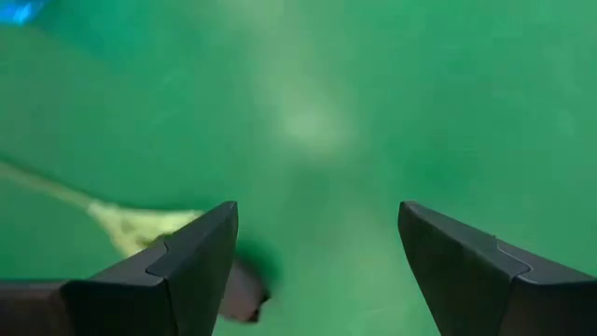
### At what distance from the camera does pixel (217, 243) appear?
3.3 inches

### At what distance from the camera does pixel (262, 113) appear?
7.5 inches

### At what distance from the camera does pixel (492, 62) appear?
6.1 inches

### At what distance from the camera does pixel (472, 169) appear?
6.4 inches

### At what distance from the camera does pixel (524, 79) appear?
6.0 inches

### At what distance from the camera does pixel (54, 226) appear?
9.8 inches

